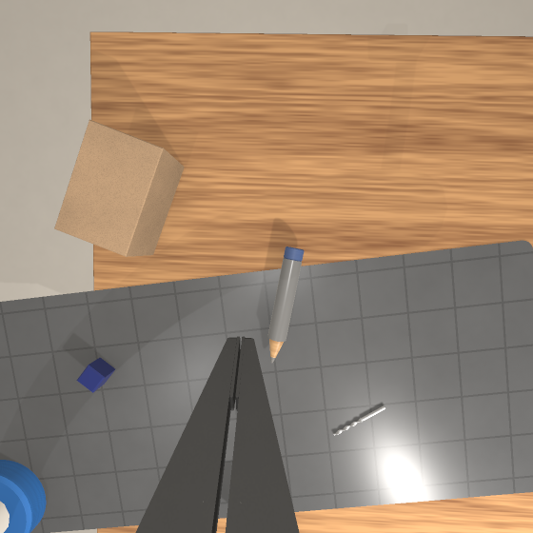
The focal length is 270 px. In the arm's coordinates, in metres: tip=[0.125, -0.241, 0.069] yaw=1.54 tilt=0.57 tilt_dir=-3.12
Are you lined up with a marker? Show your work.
Marker: pixel (285, 299)
Where the gripper would land: (257, 295)
Gap right in the picture: about 0.027 m
Gap up in the picture: about 0.001 m
Picture right, in the arm's axes = (cos(yaw), sin(yaw)) = (cos(1.54), sin(1.54)) = (0.031, 1.000)
Picture up, in the arm's axes = (-sin(yaw), cos(yaw)) = (-1.000, 0.031)
Move = gap right * picture right + gap up * picture up = 0.027 * (0.031, 1.000) + 0.001 * (-1.000, 0.031) = (0.000, 0.027) m
New position = tip + move = (0.125, -0.241) + (0.000, 0.027) = (0.125, -0.214) m
Distance to move = sqrt(0.000^2 + 0.027^2) = 0.027 m
Lined up (within 0.02 m)? 0.027 >= 0.02, so no
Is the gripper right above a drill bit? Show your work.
Drill bit: pixel (361, 420)
Where the gripper would land: (257, 295)
Gap right in the picture: about 0.111 m
Gap up in the picture: about -0.124 m
Picture right, in the arm's axes = (cos(yaw), sin(yaw)) = (cos(1.54), sin(1.54)) = (0.031, 1.000)
Picture up, in the arm's axes = (-sin(yaw), cos(yaw)) = (-1.000, 0.031)
Move = gap right * picture right + gap up * picture up = 0.111 * (0.031, 1.000) + (-0.124) * (-1.000, 0.031) = (0.127, 0.107) m
New position = tip + move = (0.125, -0.241) + (0.127, 0.107) = (0.252, -0.134) m
Distance to move = sqrt(0.127^2 + 0.107^2) = 0.166 m
Lined up (within 0.02 m)? 0.166 >= 0.02, so no
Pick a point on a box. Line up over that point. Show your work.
Box: pixel (119, 191)
Where the gripper would land: (257, 295)
Gap right in the picture: about -0.112 m
Gap up in the picture: about 0.089 m
Picture right, in the arm's axes = (cos(yaw), sin(yaw)) = (cos(1.54), sin(1.54)) = (0.031, 1.000)
Picture up, in the arm's axes = (-sin(yaw), cos(yaw)) = (-1.000, 0.031)
Move = gap right * picture right + gap up * picture up = -0.112 * (0.031, 1.000) + 0.089 * (-1.000, 0.031) = (-0.092, -0.109) m
New position = tip + move = (0.125, -0.241) + (-0.092, -0.109) = (0.033, -0.350) m
Distance to move = sqrt((-0.092)^2 + (-0.109)^2) = 0.143 m
Lined up before the move (within 0.02 m)? 0.143 >= 0.02, so no
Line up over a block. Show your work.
Block: pixel (95, 374)
Where the gripper would land: (257, 295)
Gap right in the picture: about -0.154 m
Gap up in the picture: about -0.081 m
Picture right, in the arm's axes = (cos(yaw), sin(yaw)) = (cos(1.54), sin(1.54)) = (0.031, 1.000)
Picture up, in the arm's axes = (-sin(yaw), cos(yaw)) = (-1.000, 0.031)
Move = gap right * picture right + gap up * picture up = -0.154 * (0.031, 1.000) + (-0.081) * (-1.000, 0.031) = (0.076, -0.157) m
New position = tip + move = (0.125, -0.241) + (0.076, -0.157) = (0.201, -0.398) m
Distance to move = sqrt(0.076^2 + (-0.157)^2) = 0.174 m
Lined up before the move (within 0.02 m)? 0.174 >= 0.02, so no
